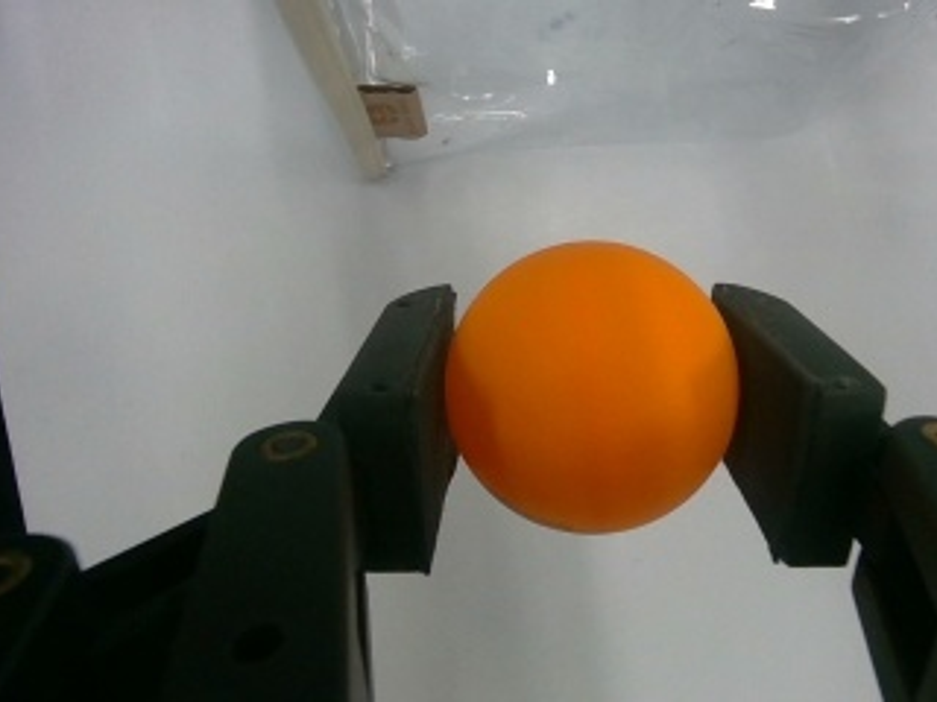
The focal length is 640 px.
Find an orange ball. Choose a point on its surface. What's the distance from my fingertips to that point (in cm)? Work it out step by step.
Where the fingertips would meet: pixel (588, 387), depth ≈ 11.2 cm
Orange ball: pixel (592, 361), depth ≈ 8.5 cm
Ahead = object depth - fingertip depth = 8.5 - 11.2 = -2.7 cm
Right of the fingertips ≈ -0.1 cm
Down from the fingertips ≈ -0.5 cm
Distance = √(ahead² + right² + down²) = √((-2.7)² + (-0.1)² + (-0.5)²) = 2.7 cm
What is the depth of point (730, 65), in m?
0.242
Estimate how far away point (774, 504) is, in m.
0.084
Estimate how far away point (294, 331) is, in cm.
24.7
